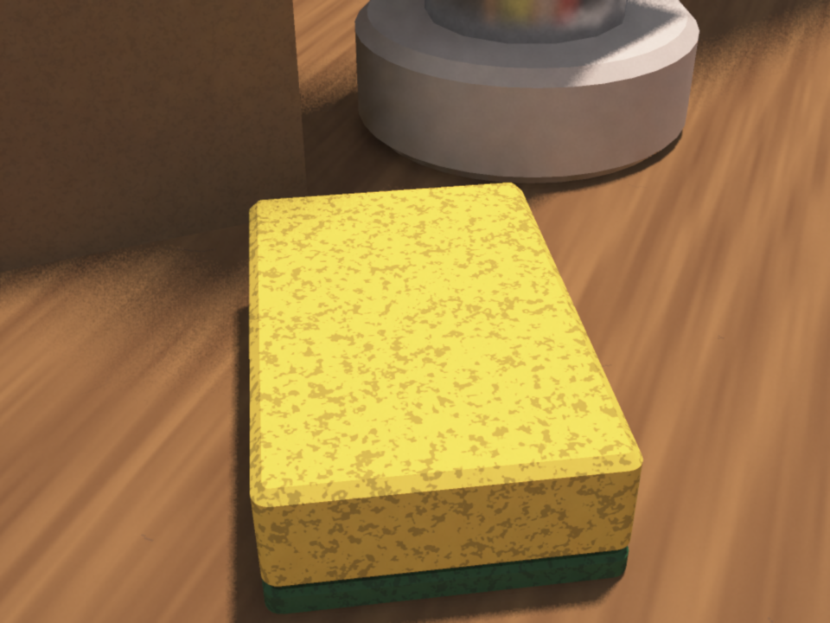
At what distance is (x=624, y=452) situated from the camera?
169mm

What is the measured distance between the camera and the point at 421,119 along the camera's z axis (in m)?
0.301

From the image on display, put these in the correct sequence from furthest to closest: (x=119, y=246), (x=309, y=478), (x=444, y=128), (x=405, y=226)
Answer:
(x=444, y=128)
(x=119, y=246)
(x=405, y=226)
(x=309, y=478)

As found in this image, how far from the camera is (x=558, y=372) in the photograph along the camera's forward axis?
0.609 ft

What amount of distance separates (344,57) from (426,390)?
0.233 meters

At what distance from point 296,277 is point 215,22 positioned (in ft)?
0.261

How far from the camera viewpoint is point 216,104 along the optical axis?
26.5 cm

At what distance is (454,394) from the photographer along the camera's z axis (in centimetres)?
18.1

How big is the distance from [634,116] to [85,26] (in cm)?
14.9

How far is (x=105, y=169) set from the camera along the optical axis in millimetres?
263

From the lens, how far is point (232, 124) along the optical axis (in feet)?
0.884

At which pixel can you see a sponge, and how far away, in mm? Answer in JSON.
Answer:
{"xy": [425, 404], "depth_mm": 179}

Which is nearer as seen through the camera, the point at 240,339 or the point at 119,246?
the point at 240,339

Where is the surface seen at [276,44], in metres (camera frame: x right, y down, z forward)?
(-0.035, -0.067, 0.262)

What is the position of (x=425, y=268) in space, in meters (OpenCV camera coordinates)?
(0.002, -0.009, 0.214)

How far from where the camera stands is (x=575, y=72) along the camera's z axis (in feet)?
0.935

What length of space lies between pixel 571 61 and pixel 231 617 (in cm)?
18.0

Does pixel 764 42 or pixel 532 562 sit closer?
pixel 532 562
